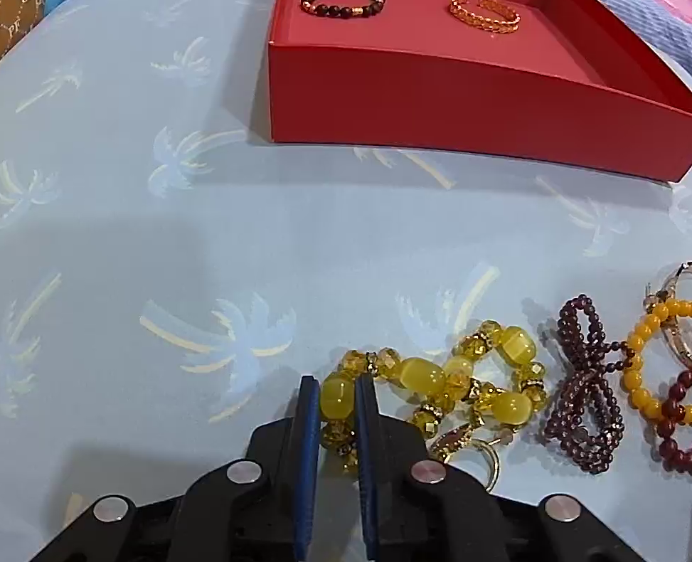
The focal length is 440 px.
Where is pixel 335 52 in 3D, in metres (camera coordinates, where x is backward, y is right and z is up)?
(-0.143, -0.003, 0.083)

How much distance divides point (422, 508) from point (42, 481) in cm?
11.4

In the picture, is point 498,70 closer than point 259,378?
No

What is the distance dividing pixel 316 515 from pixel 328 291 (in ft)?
0.239

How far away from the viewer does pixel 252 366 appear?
13.1 centimetres

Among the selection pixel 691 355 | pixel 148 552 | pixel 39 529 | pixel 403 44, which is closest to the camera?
pixel 148 552

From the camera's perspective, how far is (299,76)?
152mm

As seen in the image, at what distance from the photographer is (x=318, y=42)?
234mm

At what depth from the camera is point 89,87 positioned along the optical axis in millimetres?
200

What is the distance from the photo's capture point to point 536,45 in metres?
0.276

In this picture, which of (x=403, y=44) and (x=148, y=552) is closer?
(x=148, y=552)

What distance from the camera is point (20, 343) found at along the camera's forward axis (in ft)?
0.401

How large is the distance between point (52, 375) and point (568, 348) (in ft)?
0.581

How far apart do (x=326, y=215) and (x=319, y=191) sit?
12mm

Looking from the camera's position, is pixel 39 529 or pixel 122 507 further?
pixel 39 529

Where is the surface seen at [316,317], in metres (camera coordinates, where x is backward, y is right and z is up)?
(-0.142, -0.010, -0.012)

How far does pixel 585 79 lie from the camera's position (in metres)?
0.258

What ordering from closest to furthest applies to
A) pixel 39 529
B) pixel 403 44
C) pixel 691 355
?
pixel 39 529, pixel 691 355, pixel 403 44

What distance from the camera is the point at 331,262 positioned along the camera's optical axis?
0.506 ft

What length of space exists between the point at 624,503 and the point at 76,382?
0.622ft

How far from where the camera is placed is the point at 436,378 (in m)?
0.128

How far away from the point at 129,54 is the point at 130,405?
215 millimetres

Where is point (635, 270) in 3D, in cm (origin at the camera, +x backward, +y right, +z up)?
(-16.9, 13.3, 0.4)
